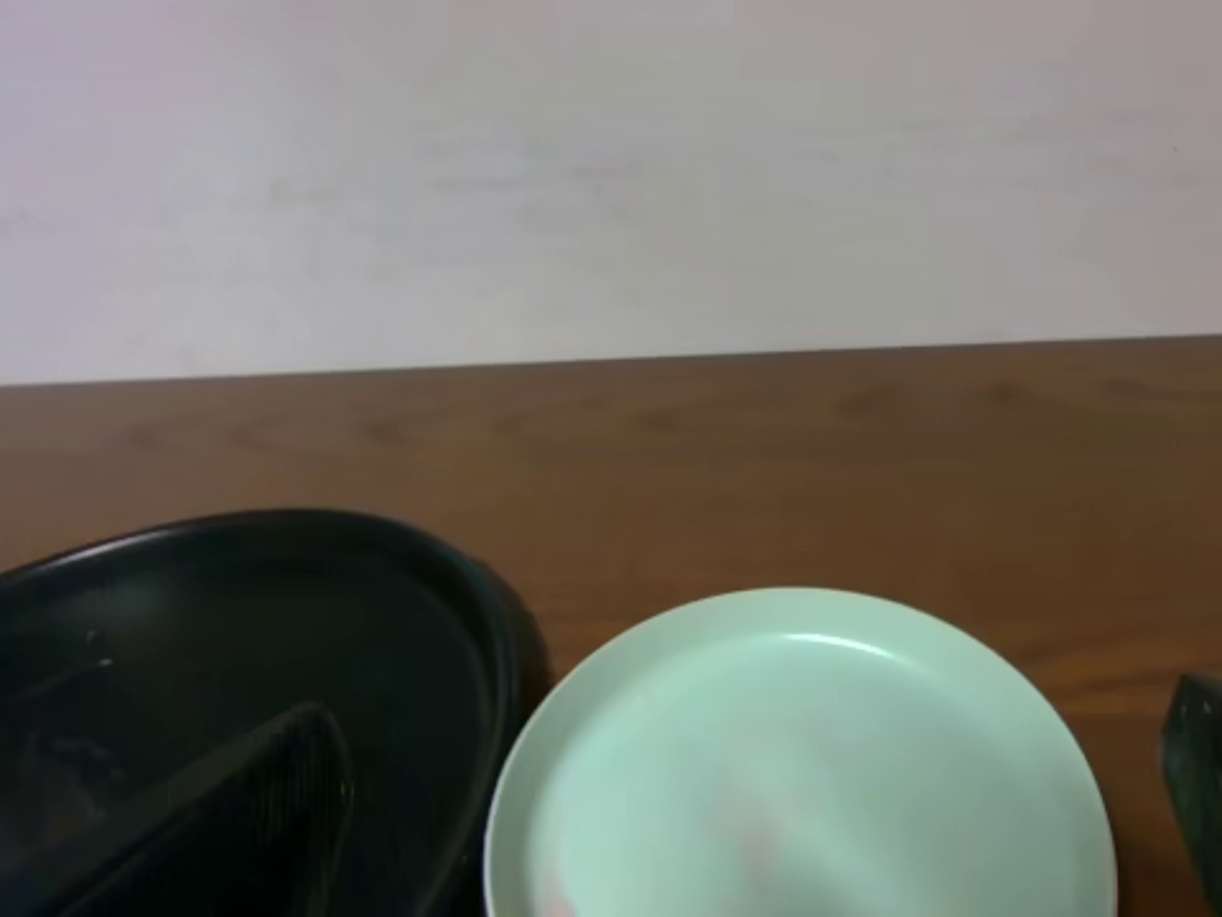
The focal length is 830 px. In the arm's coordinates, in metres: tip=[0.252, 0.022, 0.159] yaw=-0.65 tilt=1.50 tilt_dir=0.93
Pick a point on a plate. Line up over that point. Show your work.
Plate: pixel (798, 760)
Spot straight below the gripper: below the image
Error right in the image: about 0.008 m
Error up in the image: about 0.137 m
Image right, in the arm's axes = (cos(yaw), sin(yaw)) = (cos(-0.65), sin(-0.65)) = (0.796, -0.605)
Image up, in the arm's axes = (-sin(yaw), cos(yaw)) = (0.605, 0.796)
Move = error right * image right + error up * image up = 0.008 * (0.796, -0.605) + 0.137 * (0.605, 0.796) = (0.089, 0.104) m
Target = tip + move = (0.252, 0.022) + (0.089, 0.104) = (0.341, 0.126) m
Distance to move = sqrt(0.089^2 + 0.104^2) = 0.137 m
Lined up before the move (within 0.02 m)? 0.137 >= 0.02, so no
